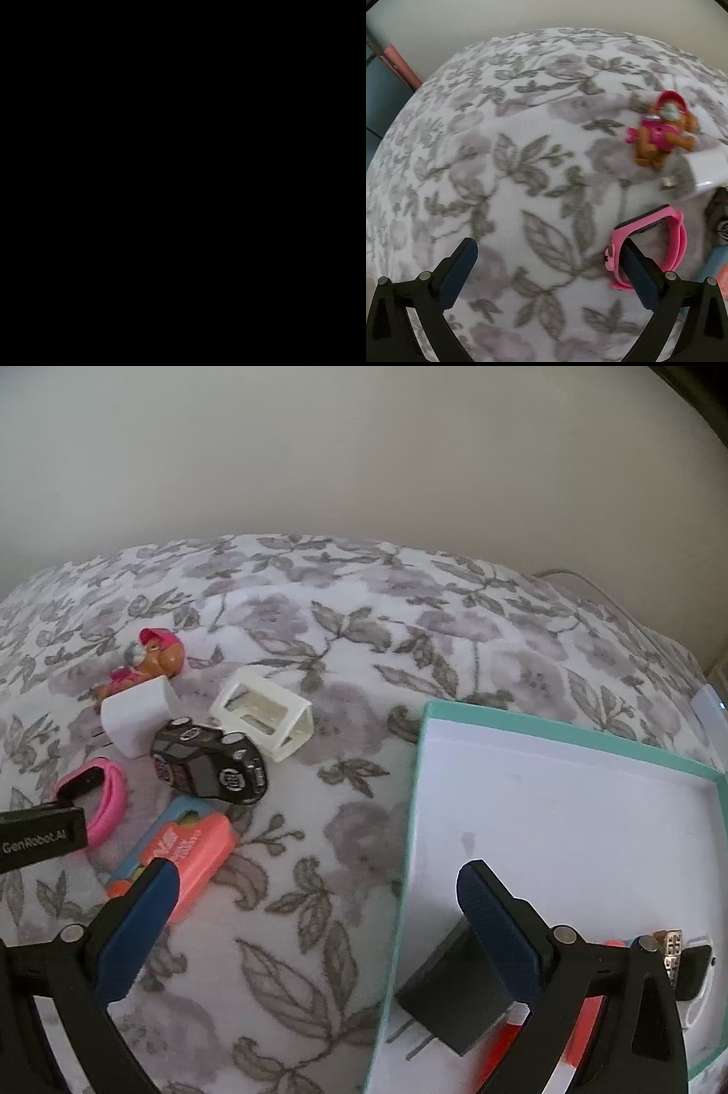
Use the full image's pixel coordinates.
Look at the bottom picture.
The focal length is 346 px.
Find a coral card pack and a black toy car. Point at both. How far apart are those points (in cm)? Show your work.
Coral card pack: at (185, 854), depth ≈ 14.5 cm
Black toy car: at (208, 764), depth ≈ 14.9 cm
Offset in the image plane ≈ 4.2 cm
Depth offset = 14.9 - 14.5 = 0.4 cm
Distance = sqrt(offset in the image plane^2 + depth offset^2) = sqrt(4.2^2 + 0.4^2) = 4.2 cm
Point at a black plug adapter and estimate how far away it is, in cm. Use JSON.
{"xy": [449, 999], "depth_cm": 9.8}
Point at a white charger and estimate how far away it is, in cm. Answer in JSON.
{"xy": [137, 717], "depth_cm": 17.2}
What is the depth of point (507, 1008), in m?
0.09
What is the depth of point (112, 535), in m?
0.43
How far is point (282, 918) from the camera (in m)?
0.15
